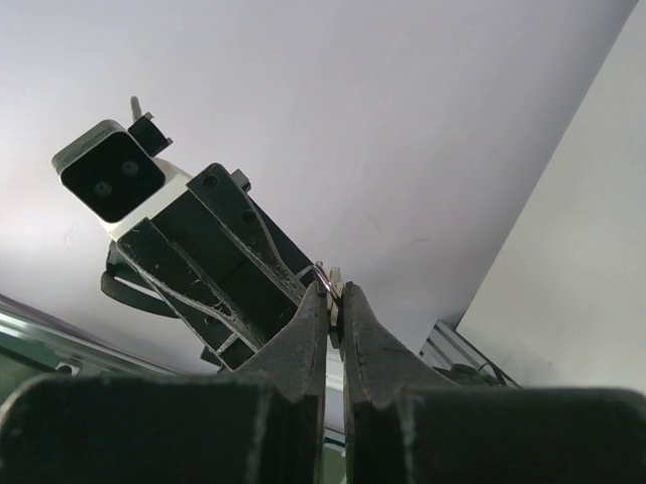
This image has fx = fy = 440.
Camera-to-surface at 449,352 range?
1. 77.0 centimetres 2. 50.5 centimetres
1
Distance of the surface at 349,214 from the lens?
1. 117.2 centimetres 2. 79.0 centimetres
2
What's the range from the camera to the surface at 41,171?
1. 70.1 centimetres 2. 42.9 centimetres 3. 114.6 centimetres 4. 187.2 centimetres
1
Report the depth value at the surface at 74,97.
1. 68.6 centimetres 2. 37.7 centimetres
1
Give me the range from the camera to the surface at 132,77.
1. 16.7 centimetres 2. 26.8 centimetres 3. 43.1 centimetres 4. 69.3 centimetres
4
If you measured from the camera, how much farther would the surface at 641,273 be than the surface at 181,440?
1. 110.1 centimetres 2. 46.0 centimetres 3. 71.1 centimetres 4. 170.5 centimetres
2
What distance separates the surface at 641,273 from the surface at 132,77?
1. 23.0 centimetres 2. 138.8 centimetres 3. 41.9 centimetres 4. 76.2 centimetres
4
